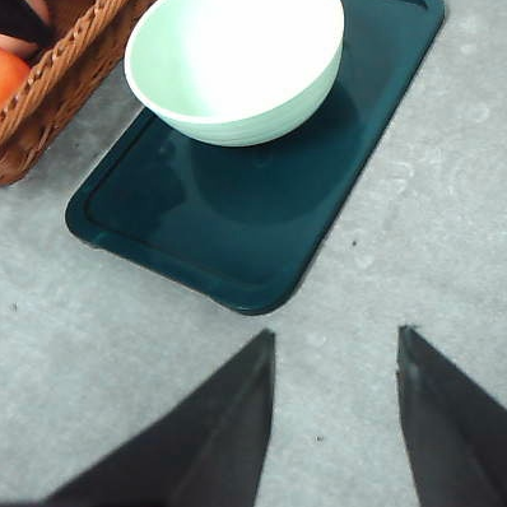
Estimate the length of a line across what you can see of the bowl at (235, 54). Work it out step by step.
Actual size ≈ 13.0 cm
Opposite edges: (129, 40), (339, 62)
Size in the image = √((339 - 129)² + (62 - 40)²) = 211 px
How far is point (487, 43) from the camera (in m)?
0.391
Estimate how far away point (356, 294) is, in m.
0.312
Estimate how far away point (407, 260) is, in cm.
31.9
